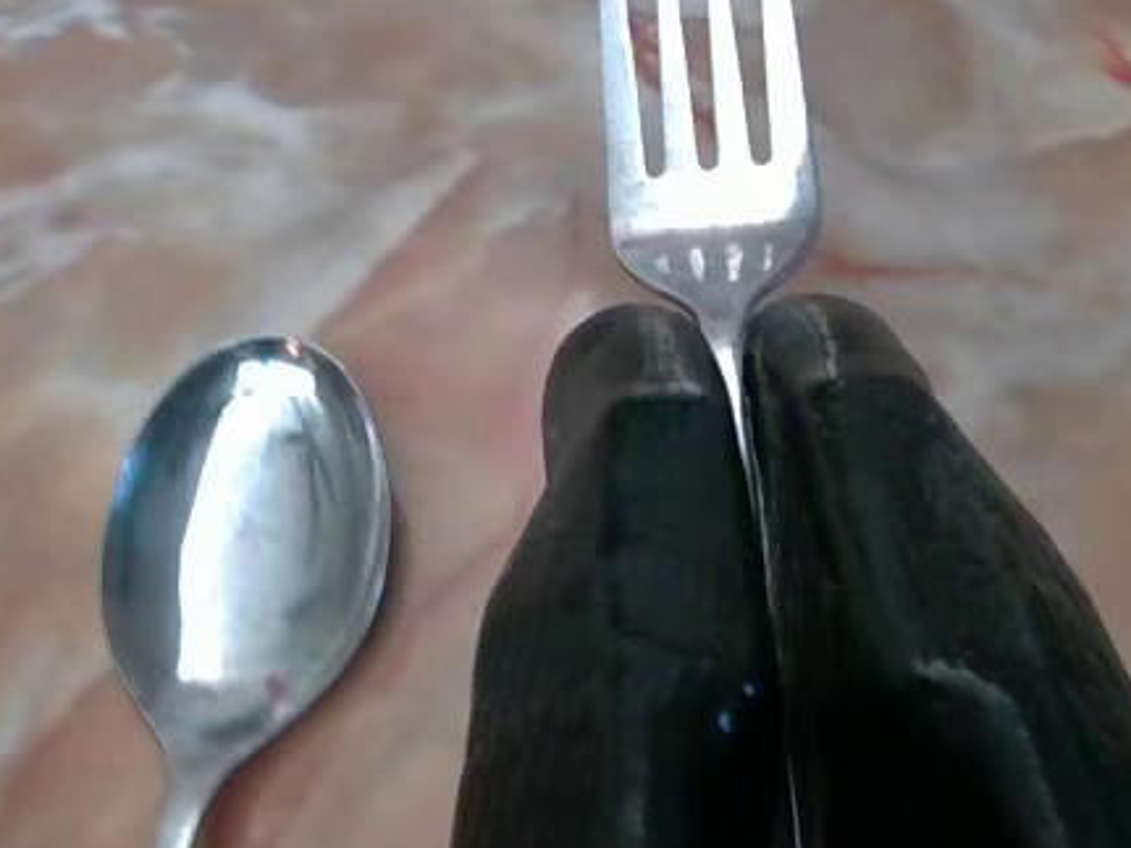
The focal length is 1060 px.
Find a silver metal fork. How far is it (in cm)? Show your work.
Pixel: (720, 232)
Endpoints: (607, 178), (814, 167)
Size in the image = sqrt((814 - 607)^2 + (178 - 167)^2) = 207 px
Actual size: about 2.5 cm
Depth = focal length * actual size / size in the image = 1060 * 2.5 / 207 = 12.8 cm
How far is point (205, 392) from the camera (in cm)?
15.6
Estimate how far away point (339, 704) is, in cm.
14.9
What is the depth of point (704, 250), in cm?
11.6
